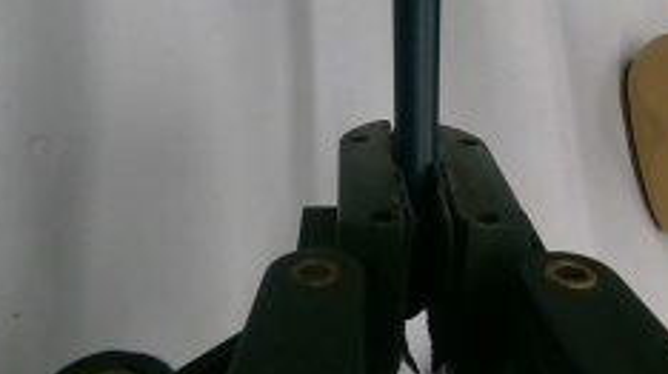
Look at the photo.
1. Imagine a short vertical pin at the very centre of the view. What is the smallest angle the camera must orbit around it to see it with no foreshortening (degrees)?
53
